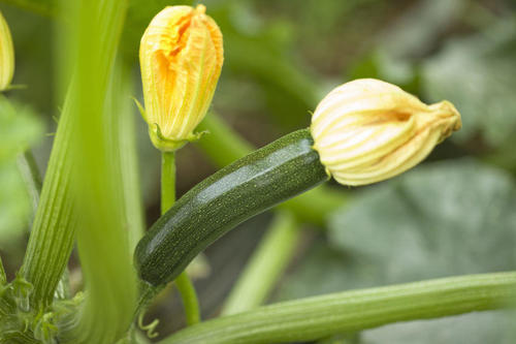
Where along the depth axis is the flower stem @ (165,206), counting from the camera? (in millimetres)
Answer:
about 593mm
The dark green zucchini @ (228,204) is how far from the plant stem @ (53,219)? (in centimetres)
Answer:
about 11.1cm
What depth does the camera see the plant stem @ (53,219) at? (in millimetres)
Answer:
about 547mm
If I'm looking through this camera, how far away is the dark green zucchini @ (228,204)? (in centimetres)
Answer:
about 56.8cm
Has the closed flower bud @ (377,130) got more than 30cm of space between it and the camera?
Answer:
yes
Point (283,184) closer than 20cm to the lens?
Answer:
no
